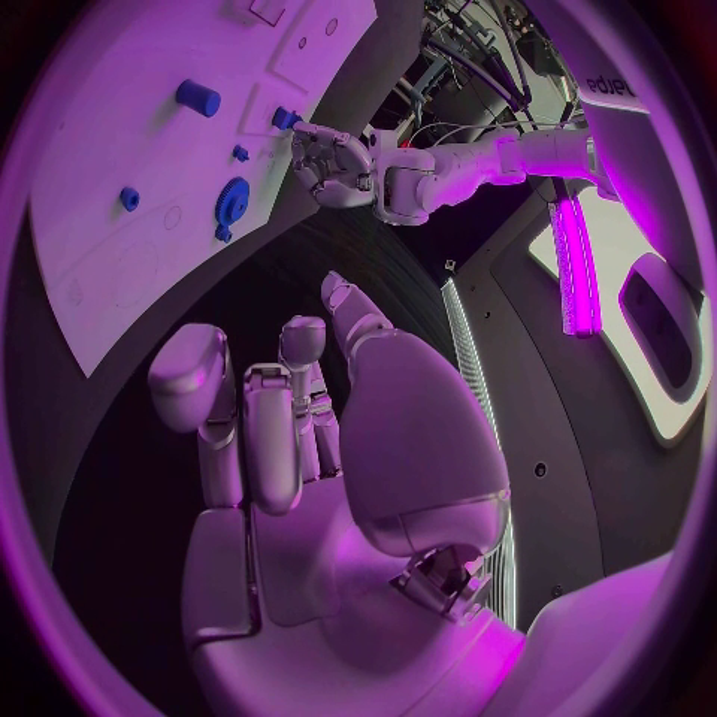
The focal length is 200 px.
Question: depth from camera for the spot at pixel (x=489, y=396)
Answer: The distance from the camera to the spot at pixel (x=489, y=396) is 164 centimeters.

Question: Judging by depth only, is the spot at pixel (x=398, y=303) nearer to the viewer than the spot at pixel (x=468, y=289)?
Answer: Yes.

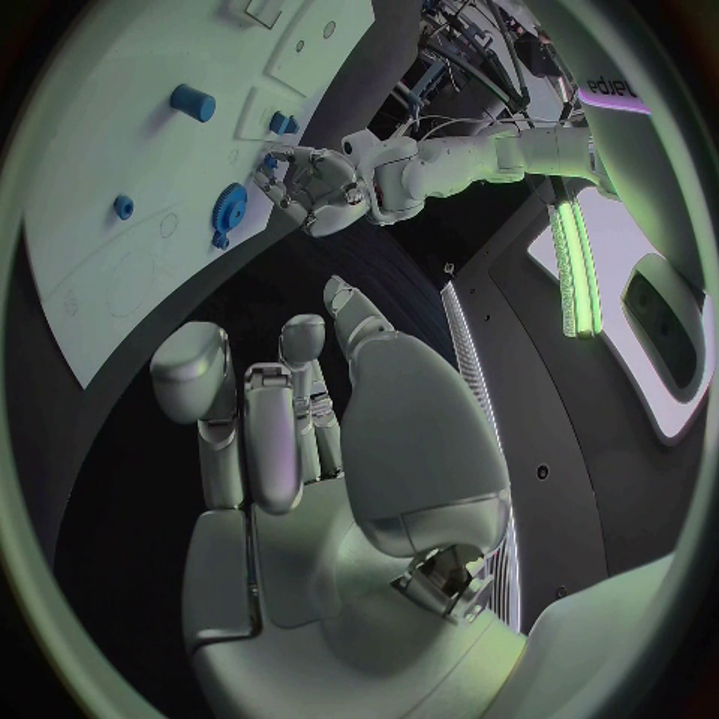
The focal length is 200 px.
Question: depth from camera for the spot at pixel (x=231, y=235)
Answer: The distance from the camera to the spot at pixel (x=231, y=235) is 28 centimeters.

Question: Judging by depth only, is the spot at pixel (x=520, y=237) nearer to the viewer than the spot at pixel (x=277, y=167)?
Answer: No.

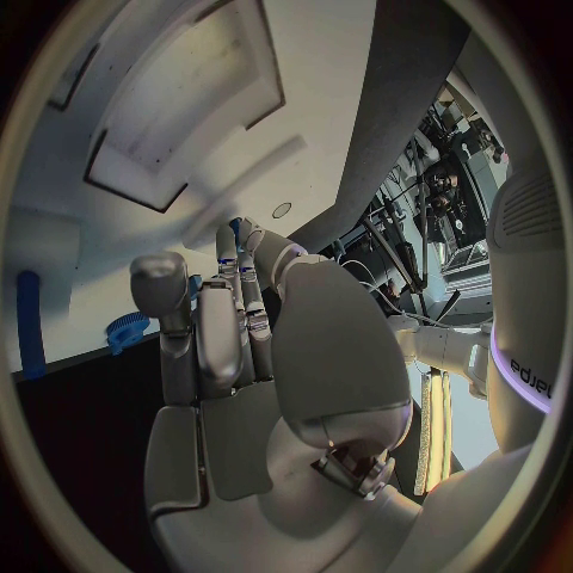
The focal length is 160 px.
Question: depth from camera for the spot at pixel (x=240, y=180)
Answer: The distance from the camera to the spot at pixel (x=240, y=180) is 10 centimeters.

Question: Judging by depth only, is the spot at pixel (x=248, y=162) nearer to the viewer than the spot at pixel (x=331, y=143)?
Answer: Yes.

